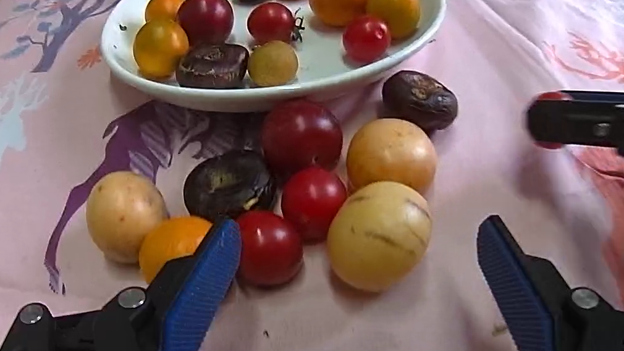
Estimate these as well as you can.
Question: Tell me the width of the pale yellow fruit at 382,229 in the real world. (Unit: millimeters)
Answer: Around 33 mm.

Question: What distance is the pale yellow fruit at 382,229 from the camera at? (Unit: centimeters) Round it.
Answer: Around 12 cm.

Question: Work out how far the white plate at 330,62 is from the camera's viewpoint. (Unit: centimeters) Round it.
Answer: Around 24 cm.

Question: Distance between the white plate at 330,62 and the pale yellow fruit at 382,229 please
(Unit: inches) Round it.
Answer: Around 6 in.

